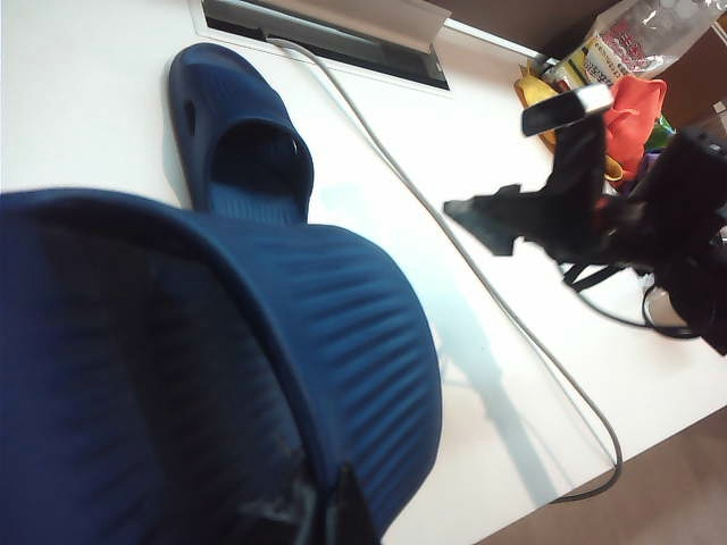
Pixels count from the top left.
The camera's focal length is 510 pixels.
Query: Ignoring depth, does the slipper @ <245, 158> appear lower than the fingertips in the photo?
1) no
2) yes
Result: 1)
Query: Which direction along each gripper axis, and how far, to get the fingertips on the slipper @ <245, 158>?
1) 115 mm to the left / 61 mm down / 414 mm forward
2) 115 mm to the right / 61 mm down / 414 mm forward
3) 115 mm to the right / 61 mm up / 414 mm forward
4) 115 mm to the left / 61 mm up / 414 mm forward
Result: 1)
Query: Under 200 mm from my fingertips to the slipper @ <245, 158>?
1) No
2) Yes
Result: 1)
